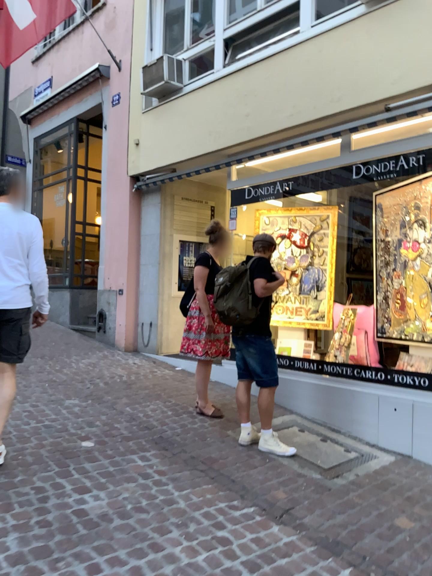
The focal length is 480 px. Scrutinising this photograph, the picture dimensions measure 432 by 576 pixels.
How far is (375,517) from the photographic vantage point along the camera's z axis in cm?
285

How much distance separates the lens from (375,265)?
4727 mm

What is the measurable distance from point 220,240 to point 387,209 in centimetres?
164

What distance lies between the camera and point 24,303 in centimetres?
299

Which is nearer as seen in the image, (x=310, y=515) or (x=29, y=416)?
(x=310, y=515)

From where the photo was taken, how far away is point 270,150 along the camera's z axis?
480 centimetres

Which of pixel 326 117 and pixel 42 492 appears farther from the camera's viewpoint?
pixel 326 117

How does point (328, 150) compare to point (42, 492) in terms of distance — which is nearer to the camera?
point (42, 492)

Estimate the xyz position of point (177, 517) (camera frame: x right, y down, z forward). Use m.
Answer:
(-0.20, 1.27, 2.59)

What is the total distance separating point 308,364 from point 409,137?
2.24 meters

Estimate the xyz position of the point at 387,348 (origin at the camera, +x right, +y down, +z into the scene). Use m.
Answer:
(1.66, 0.65, 4.63)

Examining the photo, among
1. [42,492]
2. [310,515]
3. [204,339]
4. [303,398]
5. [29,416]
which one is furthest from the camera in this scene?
[303,398]

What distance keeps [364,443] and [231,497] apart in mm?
1597

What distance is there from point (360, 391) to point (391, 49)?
2829 mm

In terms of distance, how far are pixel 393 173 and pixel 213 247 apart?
1686 millimetres

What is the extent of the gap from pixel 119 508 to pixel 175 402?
1.90 metres

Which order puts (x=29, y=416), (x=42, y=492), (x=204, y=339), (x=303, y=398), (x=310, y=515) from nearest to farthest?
(x=42, y=492), (x=310, y=515), (x=29, y=416), (x=204, y=339), (x=303, y=398)

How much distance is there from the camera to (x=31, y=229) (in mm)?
3105

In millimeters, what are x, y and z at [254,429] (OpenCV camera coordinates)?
(312, 1180, 3828)

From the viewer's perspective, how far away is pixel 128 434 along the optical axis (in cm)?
362

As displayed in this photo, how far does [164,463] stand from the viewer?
3229 mm

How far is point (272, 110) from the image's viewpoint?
472 cm

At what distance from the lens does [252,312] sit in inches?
145
